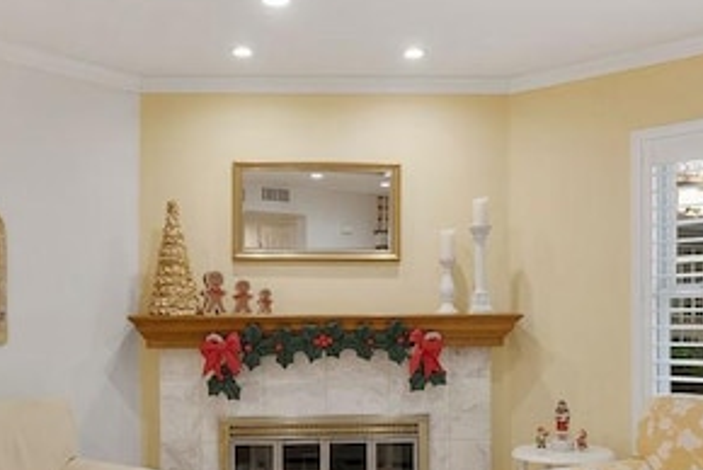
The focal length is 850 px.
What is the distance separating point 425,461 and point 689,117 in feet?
7.23

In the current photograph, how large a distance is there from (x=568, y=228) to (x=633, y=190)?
40 centimetres

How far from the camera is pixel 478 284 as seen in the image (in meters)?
4.63

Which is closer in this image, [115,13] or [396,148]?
[115,13]

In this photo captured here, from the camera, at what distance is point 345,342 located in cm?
442

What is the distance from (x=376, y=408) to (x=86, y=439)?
157 centimetres

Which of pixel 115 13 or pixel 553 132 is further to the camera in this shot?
pixel 553 132

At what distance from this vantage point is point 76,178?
4.50 m

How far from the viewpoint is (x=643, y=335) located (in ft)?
14.1

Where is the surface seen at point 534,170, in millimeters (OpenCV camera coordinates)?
(1011, -343, 4776)

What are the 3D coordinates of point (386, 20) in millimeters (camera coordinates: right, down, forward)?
(154, -941, 3900)

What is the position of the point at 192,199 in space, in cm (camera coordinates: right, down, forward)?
(-88, -19, 475)

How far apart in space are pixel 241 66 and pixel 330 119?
58cm

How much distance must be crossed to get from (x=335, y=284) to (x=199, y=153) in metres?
1.05

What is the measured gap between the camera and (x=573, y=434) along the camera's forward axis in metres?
4.41

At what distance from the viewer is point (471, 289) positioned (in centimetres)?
473

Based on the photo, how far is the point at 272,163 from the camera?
4.77 m

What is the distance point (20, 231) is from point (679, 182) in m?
3.29

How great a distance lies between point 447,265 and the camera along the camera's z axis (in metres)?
4.60

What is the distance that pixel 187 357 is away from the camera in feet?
14.9

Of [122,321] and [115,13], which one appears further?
[122,321]
